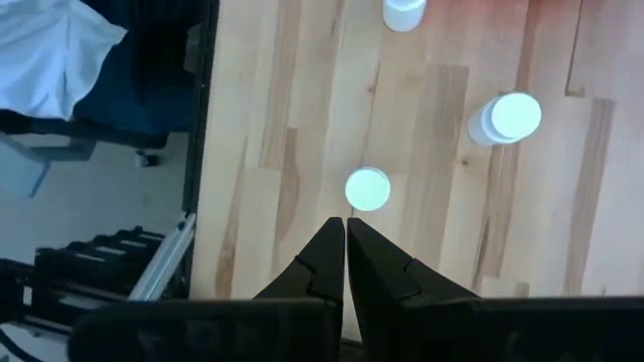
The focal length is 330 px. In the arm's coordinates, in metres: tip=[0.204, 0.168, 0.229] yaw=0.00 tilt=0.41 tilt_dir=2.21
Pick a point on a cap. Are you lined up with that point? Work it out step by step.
Cap: pixel (400, 18)
Going straight down, the gripper lands at: (384, 196)
Error right in the picture: about 0.012 m
Error up in the picture: about 0.163 m
Picture right, in the arm's axes = (cos(yaw), sin(yaw)) = (cos(0.00), sin(0.00)) = (1.000, 0.000)
Picture up, in the arm's axes = (-sin(yaw), cos(yaw)) = (0.000, 1.000)
Move = error right * picture right + error up * picture up = 0.012 * (1.000, 0.000) + 0.163 * (0.000, 1.000) = (0.012, 0.163) m
Goal = tip + move = (0.204, 0.168) + (0.012, 0.163) = (0.216, 0.331) m
Length of the move = sqrt(0.012^2 + 0.163^2) = 0.163 m
Lined up (within 0.02 m)? 0.163 >= 0.02, so no
